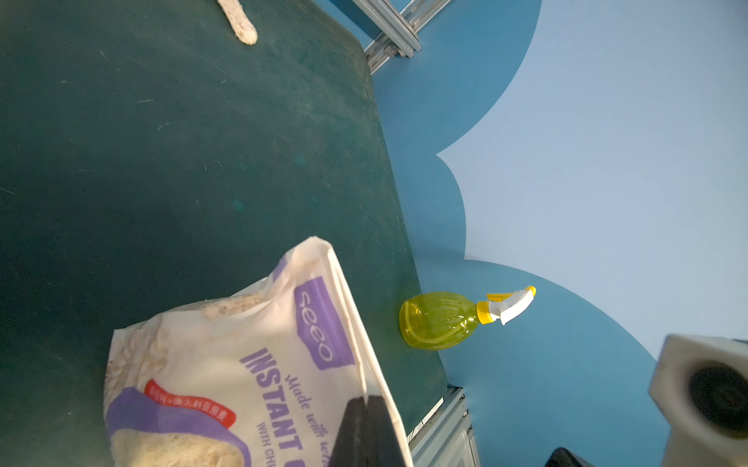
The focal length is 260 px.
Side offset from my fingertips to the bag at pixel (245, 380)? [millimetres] left: 55 mm
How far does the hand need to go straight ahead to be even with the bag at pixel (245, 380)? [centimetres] 1.6 cm
